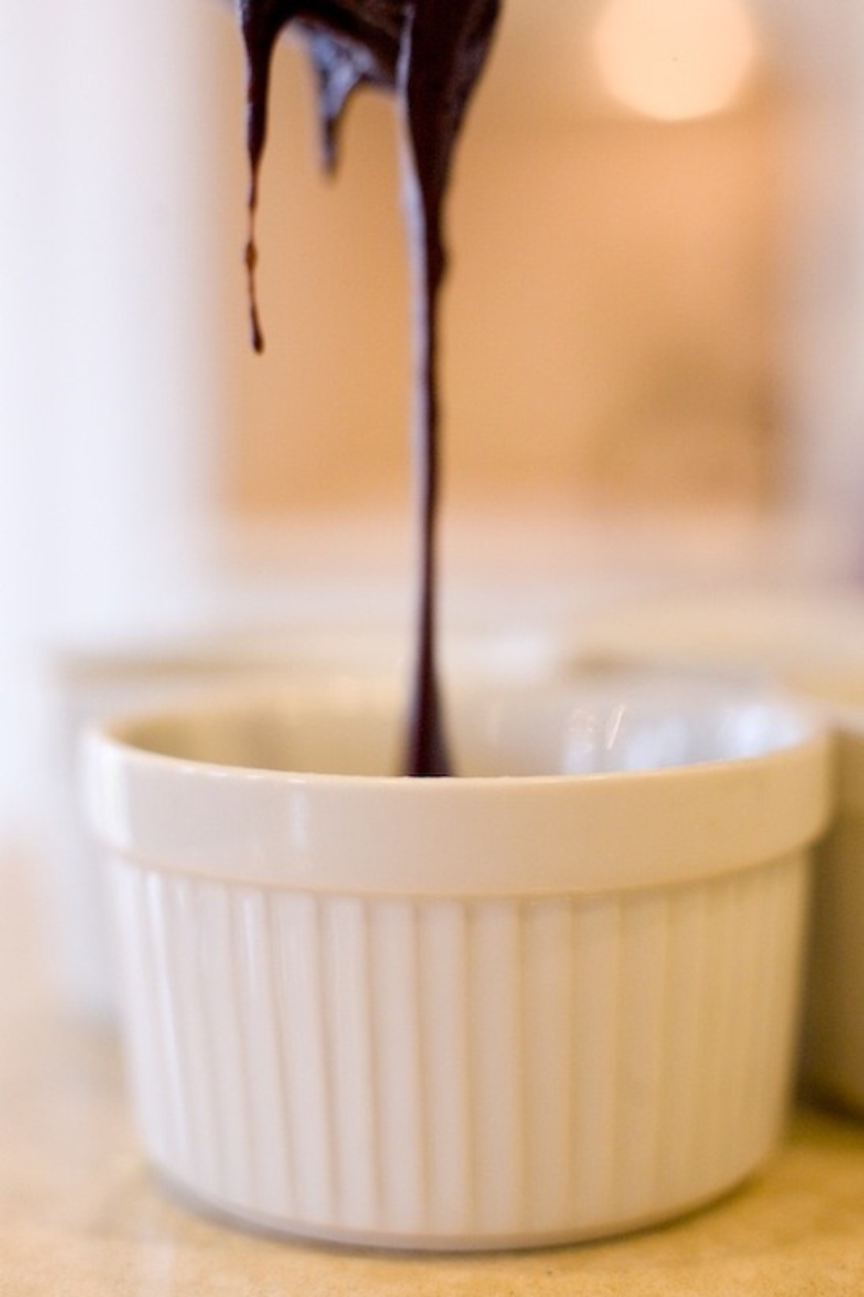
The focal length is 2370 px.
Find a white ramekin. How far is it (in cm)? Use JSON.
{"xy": [458, 957], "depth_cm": 28.2}
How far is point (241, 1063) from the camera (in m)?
0.293
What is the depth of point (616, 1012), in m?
0.287
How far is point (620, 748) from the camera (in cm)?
35.3
